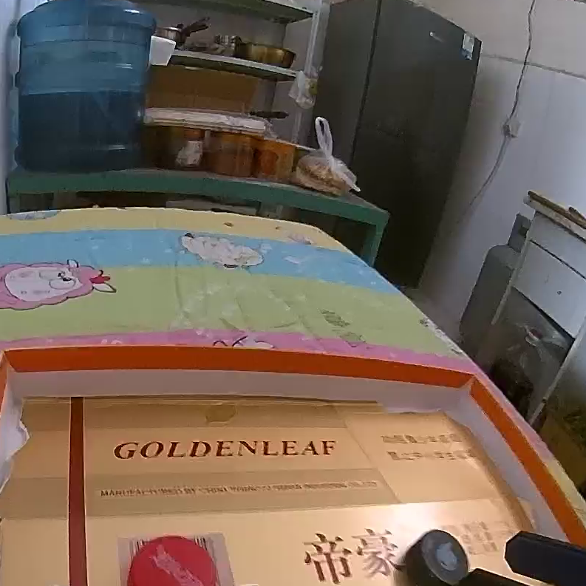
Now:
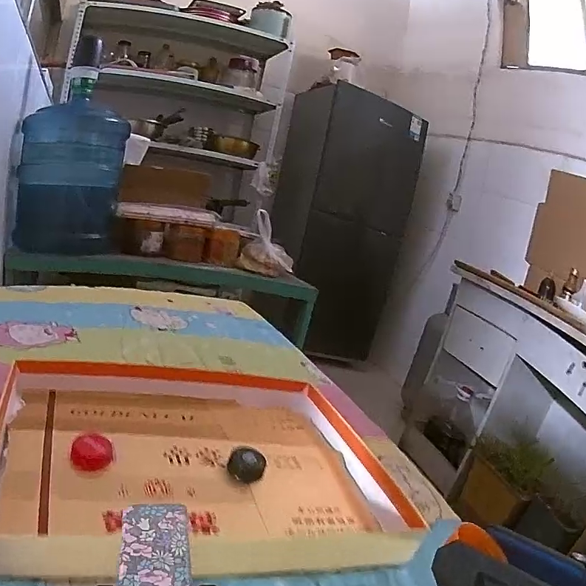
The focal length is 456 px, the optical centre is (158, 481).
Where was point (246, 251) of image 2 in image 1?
[303, 165]
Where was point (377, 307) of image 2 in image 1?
[430, 232]
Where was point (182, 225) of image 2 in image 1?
[225, 134]
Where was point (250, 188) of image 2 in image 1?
[287, 99]
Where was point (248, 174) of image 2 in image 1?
[284, 85]
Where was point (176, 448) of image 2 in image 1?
[324, 539]
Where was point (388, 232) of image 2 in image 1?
[441, 153]
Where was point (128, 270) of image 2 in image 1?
[165, 186]
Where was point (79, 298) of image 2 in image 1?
[106, 225]
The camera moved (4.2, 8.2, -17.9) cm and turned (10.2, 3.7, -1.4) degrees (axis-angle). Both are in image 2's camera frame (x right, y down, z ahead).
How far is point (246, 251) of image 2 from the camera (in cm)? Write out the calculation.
Same point in image 1: (303, 165)
Lens distortion: too large to triangulate
Depth ≈ 109.3 cm
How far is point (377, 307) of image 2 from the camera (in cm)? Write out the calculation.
Same point in image 1: (430, 232)
Lens distortion: too large to triangulate
Depth ≈ 207.1 cm
